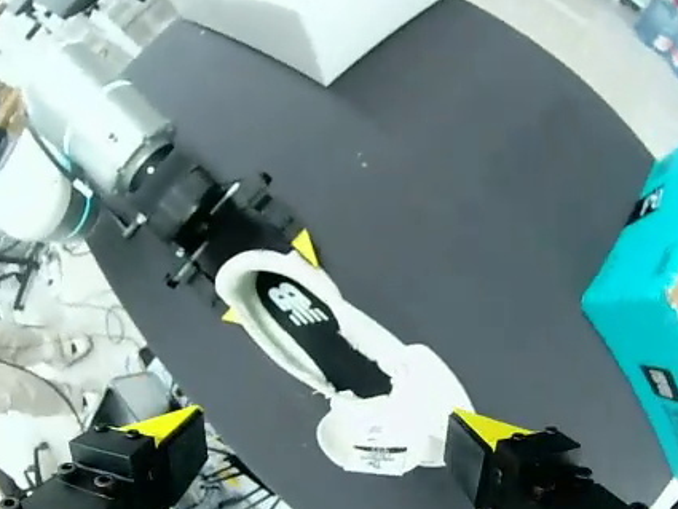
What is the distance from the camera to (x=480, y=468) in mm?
79

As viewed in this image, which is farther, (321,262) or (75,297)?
(75,297)

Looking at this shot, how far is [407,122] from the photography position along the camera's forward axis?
1.252 feet

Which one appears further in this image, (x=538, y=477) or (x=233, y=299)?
(x=233, y=299)

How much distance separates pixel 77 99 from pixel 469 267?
0.432 meters

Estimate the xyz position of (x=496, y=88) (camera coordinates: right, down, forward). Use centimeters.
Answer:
(20.9, -22.5, 37.6)

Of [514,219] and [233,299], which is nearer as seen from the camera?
[233,299]

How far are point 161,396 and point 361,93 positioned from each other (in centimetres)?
111.0

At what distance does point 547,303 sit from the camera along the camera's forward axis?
0.324m

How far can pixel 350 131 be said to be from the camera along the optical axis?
389mm

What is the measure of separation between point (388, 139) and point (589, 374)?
36.8 cm

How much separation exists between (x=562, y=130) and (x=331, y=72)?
309 mm

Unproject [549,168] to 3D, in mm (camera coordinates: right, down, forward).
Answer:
(258, -113, 350)

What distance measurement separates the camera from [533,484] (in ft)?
0.185

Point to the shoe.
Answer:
[311,342]

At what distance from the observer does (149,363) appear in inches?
43.79

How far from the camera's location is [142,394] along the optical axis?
91.4cm

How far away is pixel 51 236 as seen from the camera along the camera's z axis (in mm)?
283
